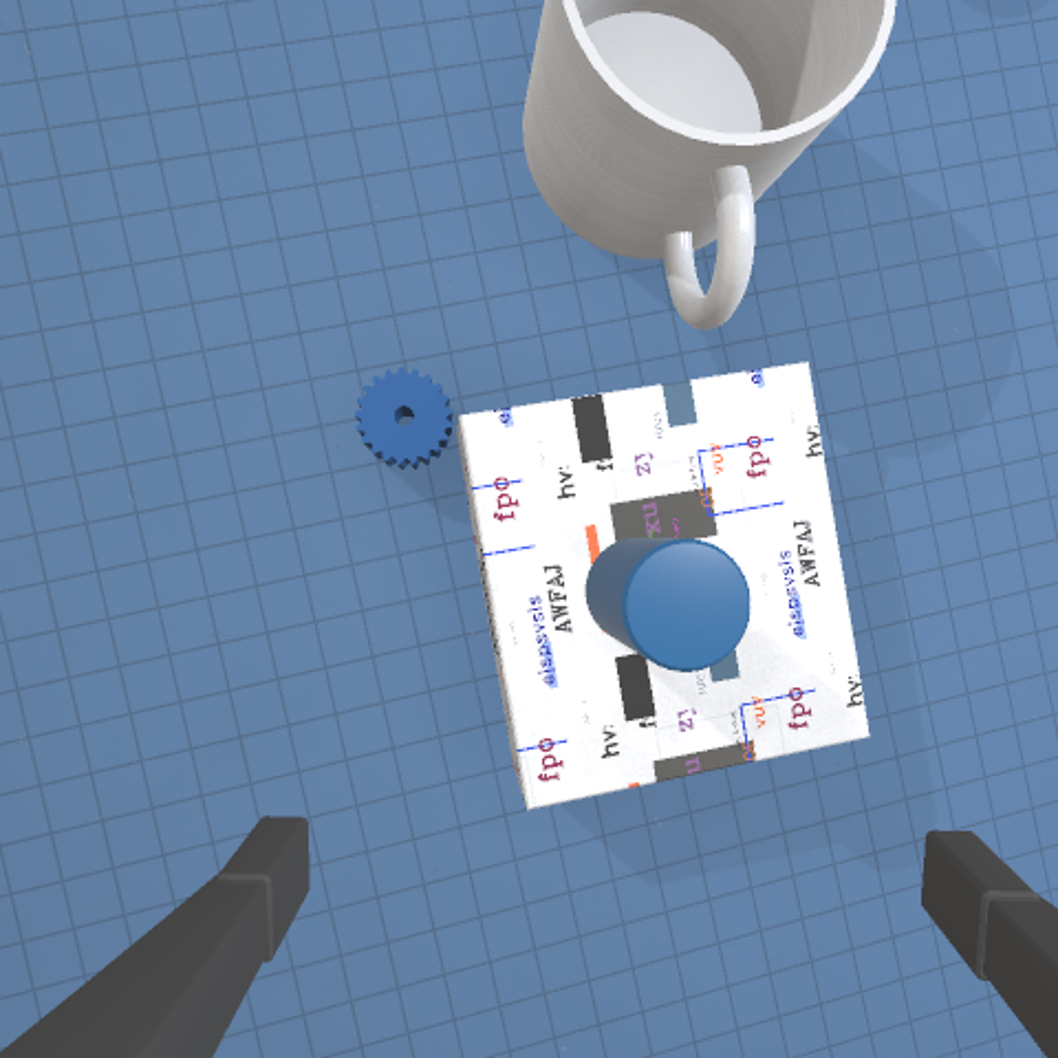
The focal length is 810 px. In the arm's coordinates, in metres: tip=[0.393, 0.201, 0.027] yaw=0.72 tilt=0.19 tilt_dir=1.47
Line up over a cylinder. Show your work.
Cylinder: pixel (671, 600)
Spot straight below the gripper: (534, 707)
Offset right in the image ≈ 0.026 m
Offset up in the image ≈ 0.037 m
Image right, in the arm's axes = (cos(yaw), sin(yaw)) = (cos(0.72), sin(0.72)) = (0.752, 0.659)
Image up, in the arm's axes = (-sin(yaw), cos(yaw)) = (-0.659, 0.752)
Move = offset right × image right + offset up × image up = 0.026 × (0.752, 0.659) + 0.037 × (-0.659, 0.752) = (-0.005, 0.045) m
Target = tip + move = (0.393, 0.201) + (-0.005, 0.045) = (0.388, 0.246) m
Length of the move = √((-0.005)² + 0.045²) = 0.045 m
Lined up already (within 0.02 m)? 0.045 ≥ 0.02, so no
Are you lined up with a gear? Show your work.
Gear: pixel (400, 402)
Spot straight below the gripper: (534, 707)
Offset right in the image ≈ -0.042 m
Offset up in the image ≈ 0.093 m
Image right, in the arm's axes = (cos(yaw), sin(yaw)) = (cos(0.72), sin(0.72)) = (0.752, 0.659)
Image up, in the arm's axes = (-sin(yaw), cos(yaw)) = (-0.659, 0.752)
Move = offset right × image right + offset up × image up = -0.042 × (0.752, 0.659) + 0.093 × (-0.659, 0.752) = (-0.093, 0.042) m
Target = tip + move = (0.393, 0.201) + (-0.093, 0.042) = (0.300, 0.243) m
Length of the move = √((-0.093)² + 0.042²) = 0.102 m
Lined up (within 0.02 m)? 0.102 ≥ 0.02, so no
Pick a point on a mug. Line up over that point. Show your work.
Mug: pixel (697, 78)
Spot straight below the gripper: (534, 707)
Offset right in the image ≈ 0.060 m
Offset up in the image ≈ 0.217 m
Image right, in the arm's axes = (cos(yaw), sin(yaw)) = (cos(0.72), sin(0.72)) = (0.752, 0.659)
Image up, in the arm's axes = (-sin(yaw), cos(yaw)) = (-0.659, 0.752)
Move = offset right × image right + offset up × image up = 0.060 × (0.752, 0.659) + 0.217 × (-0.659, 0.752) = (-0.098, 0.203) m
Target = tip + move = (0.393, 0.201) + (-0.098, 0.203) = (0.295, 0.404) m
Length of the move = √((-0.098)² + 0.203²) = 0.225 m
Lined up already (within 0.02 m)? 0.225 ≥ 0.02, so no
